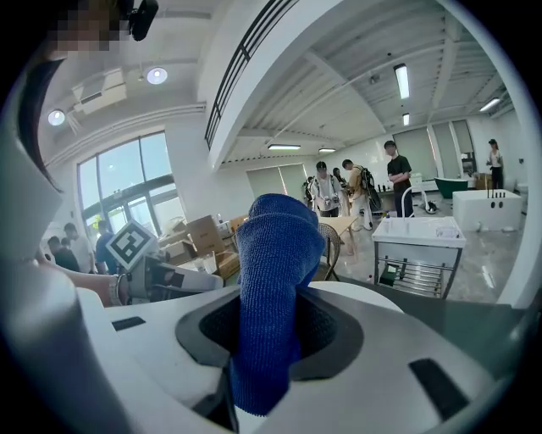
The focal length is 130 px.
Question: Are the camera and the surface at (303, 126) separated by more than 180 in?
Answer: no

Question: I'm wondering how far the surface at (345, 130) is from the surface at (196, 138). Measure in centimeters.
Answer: about 495.6 cm

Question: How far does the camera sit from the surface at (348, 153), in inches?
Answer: about 188.5 in

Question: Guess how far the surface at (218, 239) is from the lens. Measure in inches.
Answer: about 103.7 in

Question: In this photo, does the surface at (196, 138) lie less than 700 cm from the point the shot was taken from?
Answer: yes

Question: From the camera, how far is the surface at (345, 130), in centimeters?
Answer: about 345.0 cm

